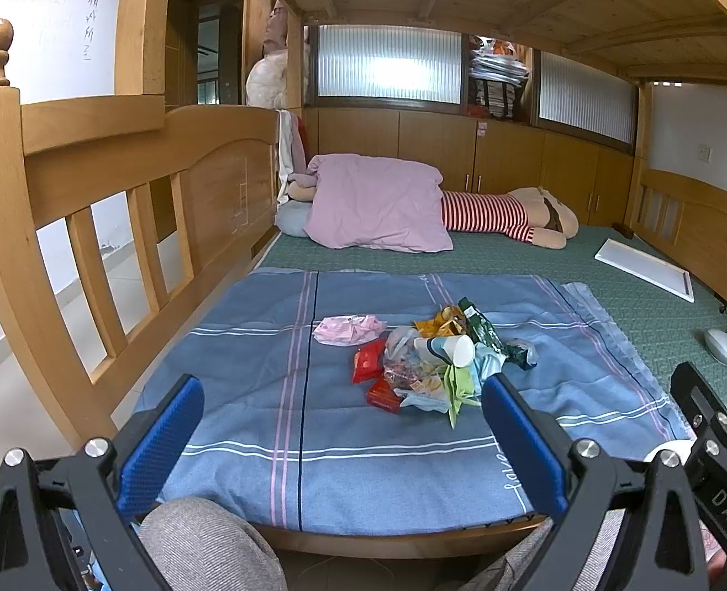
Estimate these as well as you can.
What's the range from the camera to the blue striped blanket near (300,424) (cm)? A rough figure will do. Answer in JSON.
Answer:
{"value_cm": 48}
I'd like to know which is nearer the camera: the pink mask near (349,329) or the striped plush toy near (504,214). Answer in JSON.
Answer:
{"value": "pink mask"}
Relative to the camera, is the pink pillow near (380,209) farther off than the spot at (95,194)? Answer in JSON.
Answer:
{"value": true}
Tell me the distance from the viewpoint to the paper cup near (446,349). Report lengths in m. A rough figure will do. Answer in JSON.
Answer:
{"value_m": 0.52}
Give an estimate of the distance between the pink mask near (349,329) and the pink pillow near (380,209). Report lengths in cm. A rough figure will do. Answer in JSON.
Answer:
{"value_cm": 61}
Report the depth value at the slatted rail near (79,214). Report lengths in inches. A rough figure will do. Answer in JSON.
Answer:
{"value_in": 12}
